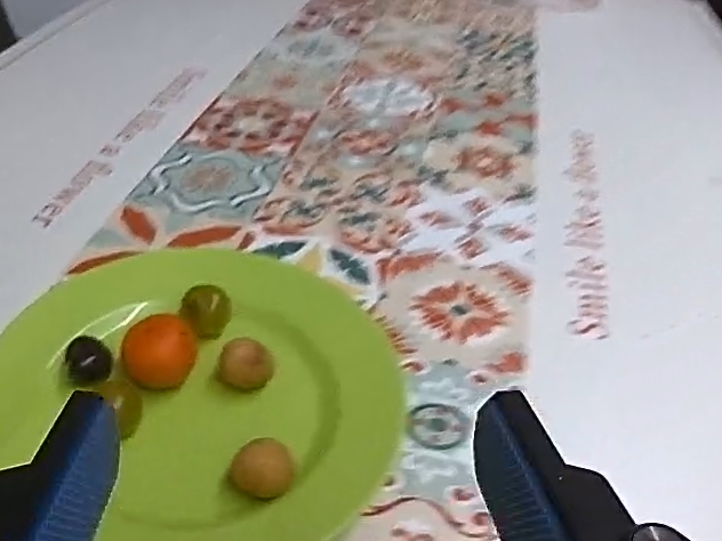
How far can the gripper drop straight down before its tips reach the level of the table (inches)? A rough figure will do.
I'd estimate 7 inches.
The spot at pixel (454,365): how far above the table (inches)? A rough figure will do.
Its height is 0 inches.
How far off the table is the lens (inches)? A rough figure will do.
The camera is at 11 inches.
